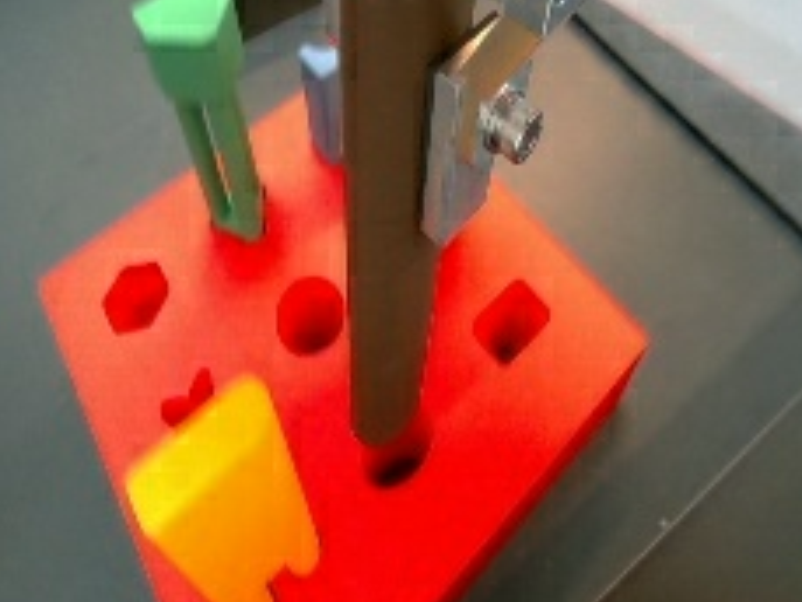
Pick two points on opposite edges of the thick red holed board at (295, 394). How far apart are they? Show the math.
Physical span ≈ 23.7 cm
Edges: (121, 220), (472, 572)
Apparent span = √((472 − 121)² + (572 − 220)²) = 497 px
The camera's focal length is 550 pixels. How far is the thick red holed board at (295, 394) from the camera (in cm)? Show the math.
Depth = focal length × physical span / apparent span = 550 × 23.7 / 497 = 26.2 cm
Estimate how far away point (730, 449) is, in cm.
29.0
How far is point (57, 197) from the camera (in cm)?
39.8
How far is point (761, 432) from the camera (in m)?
0.29
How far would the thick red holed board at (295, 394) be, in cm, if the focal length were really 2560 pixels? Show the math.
Depth = focal length × physical span / apparent span = 2560 × 23.7 / 497 = 122.1 cm
